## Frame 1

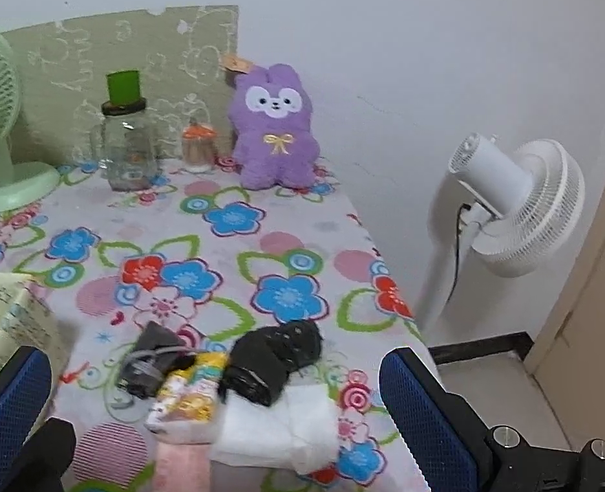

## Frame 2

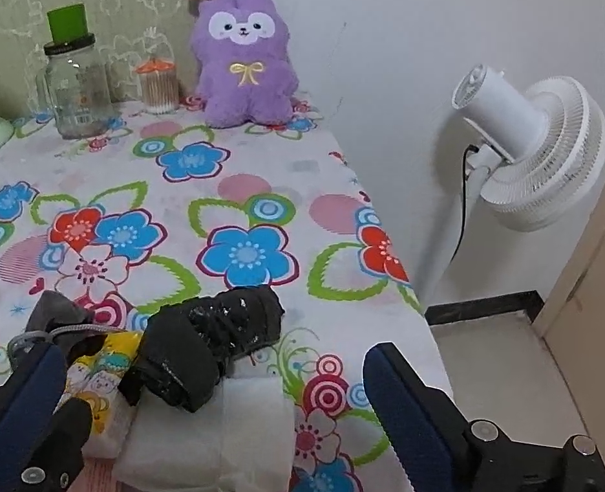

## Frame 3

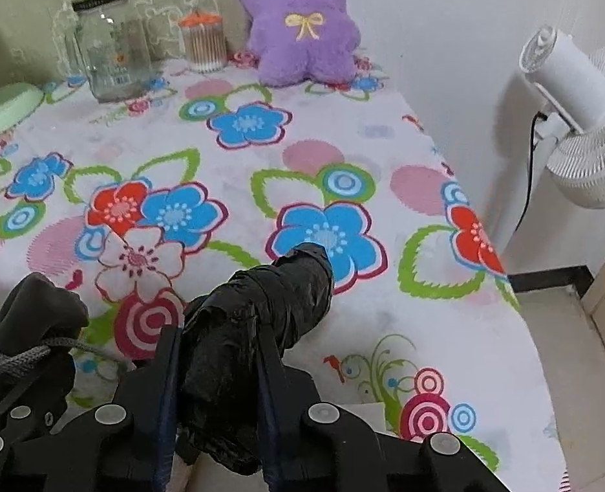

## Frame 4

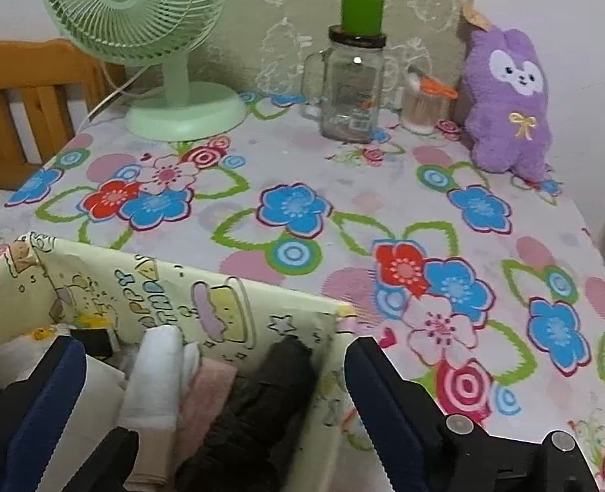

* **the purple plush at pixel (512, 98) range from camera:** 44.9 cm
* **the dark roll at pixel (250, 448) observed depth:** 15.4 cm
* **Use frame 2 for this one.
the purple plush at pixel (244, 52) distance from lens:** 47.1 cm
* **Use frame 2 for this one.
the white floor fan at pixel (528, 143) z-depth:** 55.7 cm
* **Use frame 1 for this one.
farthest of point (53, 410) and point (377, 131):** point (377, 131)
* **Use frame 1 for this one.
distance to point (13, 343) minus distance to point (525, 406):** -92.3 cm
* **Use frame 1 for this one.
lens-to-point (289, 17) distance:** 61.3 cm
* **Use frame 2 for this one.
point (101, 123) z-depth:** 47.7 cm
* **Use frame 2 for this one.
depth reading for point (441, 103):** 70.8 cm
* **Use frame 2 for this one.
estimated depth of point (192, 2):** 51.1 cm
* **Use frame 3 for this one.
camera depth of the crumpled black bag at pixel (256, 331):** 12.1 cm
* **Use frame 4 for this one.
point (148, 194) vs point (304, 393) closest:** point (304, 393)
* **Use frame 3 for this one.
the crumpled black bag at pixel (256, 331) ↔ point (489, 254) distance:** 21.2 cm
